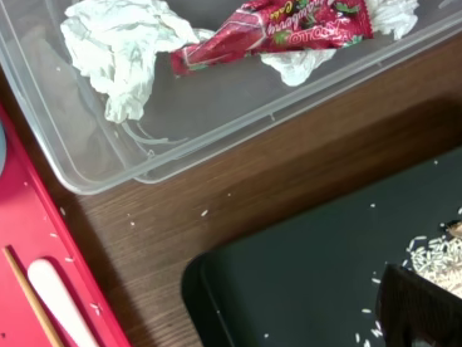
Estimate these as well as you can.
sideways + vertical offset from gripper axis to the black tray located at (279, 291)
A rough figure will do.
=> Right 3 inches, then down 6 inches.
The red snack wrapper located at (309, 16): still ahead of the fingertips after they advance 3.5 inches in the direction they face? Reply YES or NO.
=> YES.
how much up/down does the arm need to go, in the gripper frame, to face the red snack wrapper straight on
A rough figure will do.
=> Up 1 inch.
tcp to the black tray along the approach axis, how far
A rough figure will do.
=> 6 inches.
